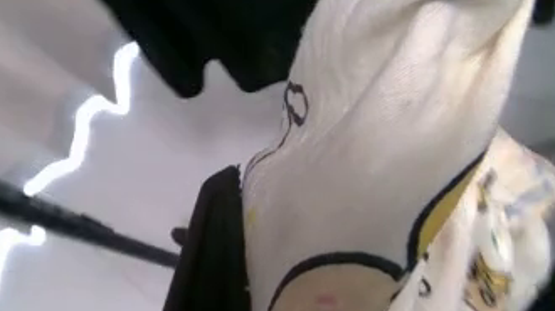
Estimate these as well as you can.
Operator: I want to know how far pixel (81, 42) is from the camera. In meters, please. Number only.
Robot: 1.25
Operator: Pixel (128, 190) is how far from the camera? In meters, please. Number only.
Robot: 1.26
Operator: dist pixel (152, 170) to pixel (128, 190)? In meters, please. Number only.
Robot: 0.07
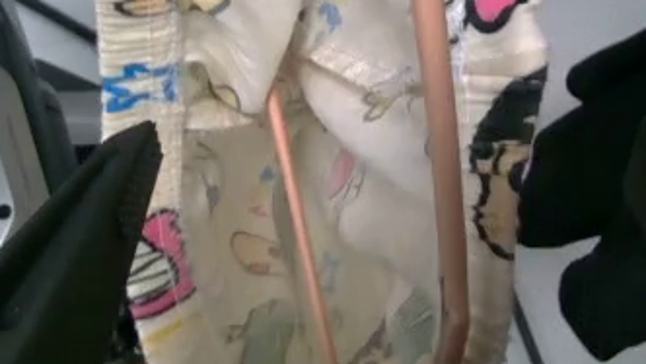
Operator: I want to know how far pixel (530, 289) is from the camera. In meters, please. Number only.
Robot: 1.12
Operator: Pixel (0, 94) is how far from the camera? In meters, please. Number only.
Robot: 0.33
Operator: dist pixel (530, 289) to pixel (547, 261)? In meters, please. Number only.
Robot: 0.06
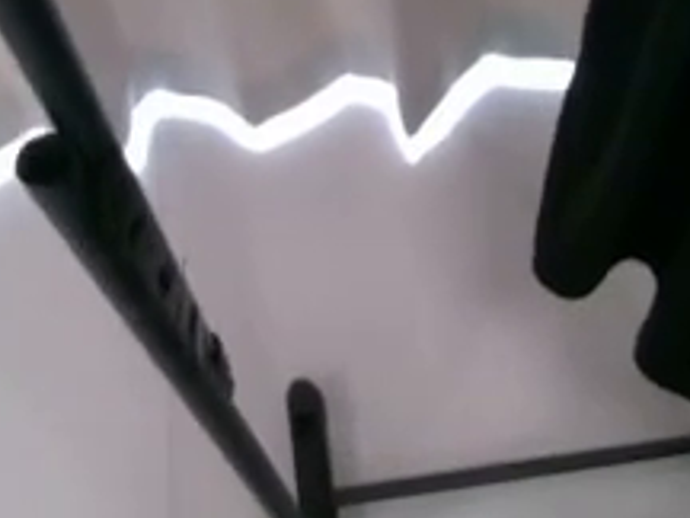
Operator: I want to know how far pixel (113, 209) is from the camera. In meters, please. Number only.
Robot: 0.45
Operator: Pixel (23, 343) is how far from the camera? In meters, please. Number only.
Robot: 1.18
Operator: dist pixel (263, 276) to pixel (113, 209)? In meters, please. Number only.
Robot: 0.76
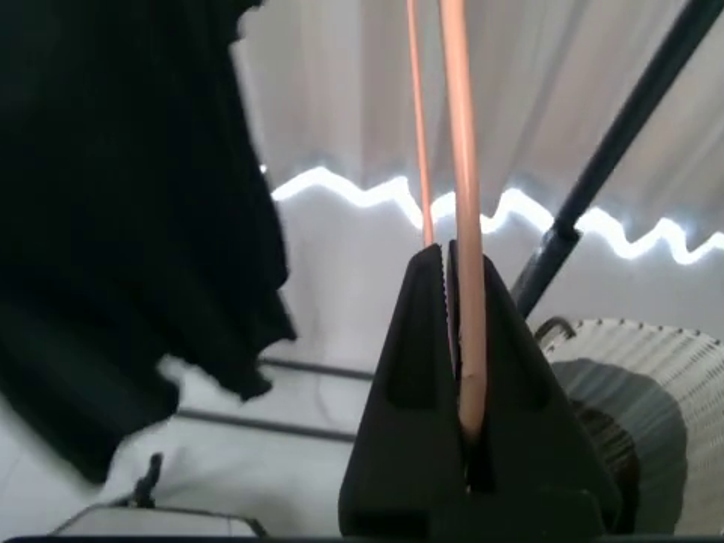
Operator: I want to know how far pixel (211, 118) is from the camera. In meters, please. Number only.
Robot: 0.48
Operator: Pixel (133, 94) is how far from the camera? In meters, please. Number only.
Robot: 0.40
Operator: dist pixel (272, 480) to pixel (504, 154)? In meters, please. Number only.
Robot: 0.91
